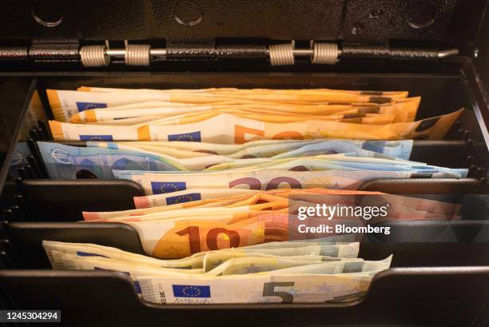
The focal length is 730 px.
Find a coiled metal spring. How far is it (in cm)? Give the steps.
Pixel: (94, 56)
Endpoints: (80, 54), (109, 57)
Span in the image = sqrt((109 - 80)**2 + (57 - 54)**2) = 29 px
Physical span ~ 1.2 cm
Depth = focal length * physical span / span in the image = 730 * 1.2 / 29 = 30.2 cm
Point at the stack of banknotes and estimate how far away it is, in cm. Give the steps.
Pixel: (242, 186)
Endpoints: (50, 177), (463, 177)
Span in the image = 463 - 50 = 413 px
Physical span ~ 15.3 cm
Depth = focal length * physical span / span in the image = 730 * 15.3 / 413 = 27.0 cm
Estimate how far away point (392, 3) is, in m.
0.277
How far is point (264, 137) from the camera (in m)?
0.290
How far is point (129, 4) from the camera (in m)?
0.274
